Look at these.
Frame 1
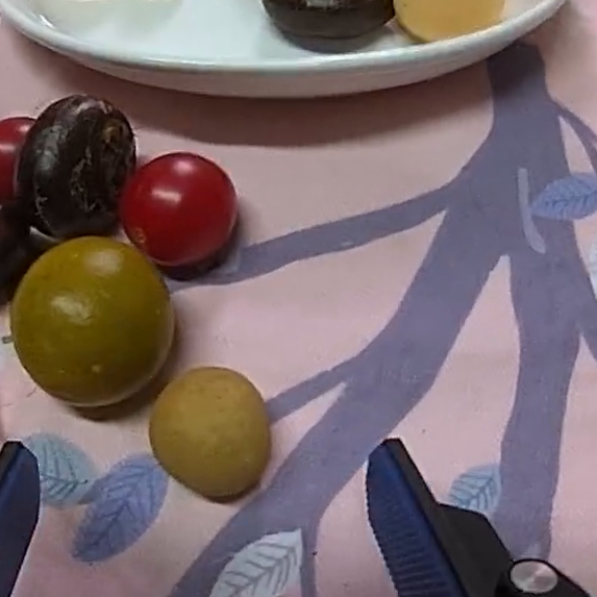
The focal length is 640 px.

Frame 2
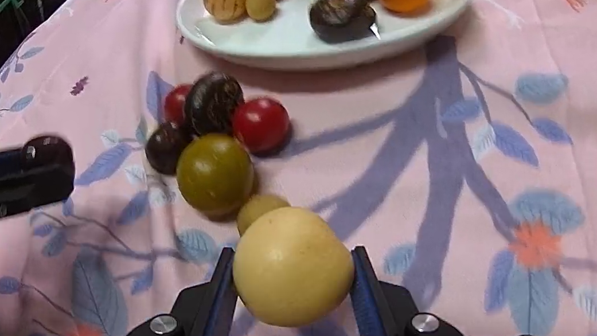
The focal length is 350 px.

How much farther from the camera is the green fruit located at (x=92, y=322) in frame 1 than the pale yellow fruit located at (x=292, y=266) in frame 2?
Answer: 40 millimeters
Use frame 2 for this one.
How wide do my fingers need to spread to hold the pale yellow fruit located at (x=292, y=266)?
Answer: About 37 millimeters
